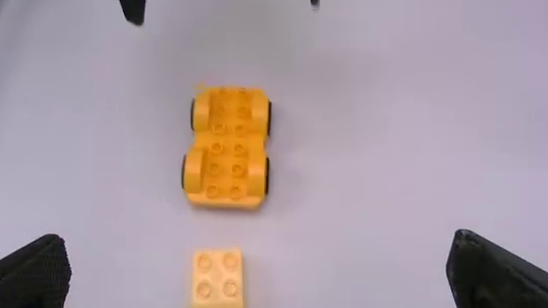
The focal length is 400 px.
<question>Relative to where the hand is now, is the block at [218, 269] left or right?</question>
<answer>Left</answer>
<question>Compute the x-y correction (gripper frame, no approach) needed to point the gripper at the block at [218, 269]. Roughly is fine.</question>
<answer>Left: 2 cm / down: 13 cm</answer>
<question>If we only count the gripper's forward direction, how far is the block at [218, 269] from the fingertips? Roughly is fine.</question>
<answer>Approx. 11 cm</answer>
